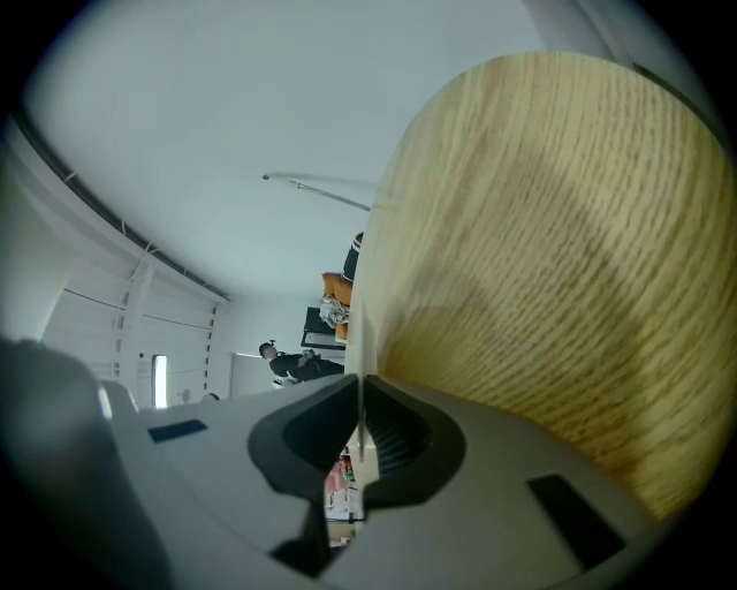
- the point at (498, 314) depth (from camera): 66 millimetres
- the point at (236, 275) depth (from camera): 1867 millimetres
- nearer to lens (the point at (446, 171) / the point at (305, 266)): the point at (446, 171)
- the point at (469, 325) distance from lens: 82 millimetres
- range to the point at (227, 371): 2524 millimetres
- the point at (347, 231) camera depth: 1043 millimetres
